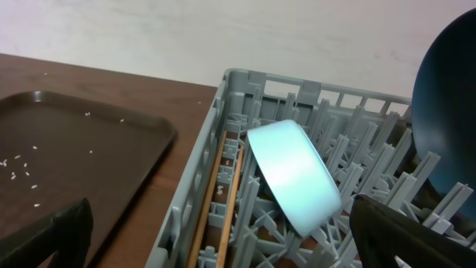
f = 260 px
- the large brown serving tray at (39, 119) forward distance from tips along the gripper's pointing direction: 12.0 inches
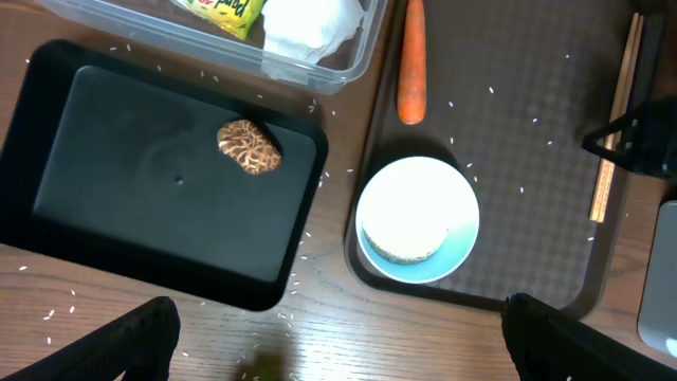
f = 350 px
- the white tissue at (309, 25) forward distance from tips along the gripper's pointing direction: 11.6 inches
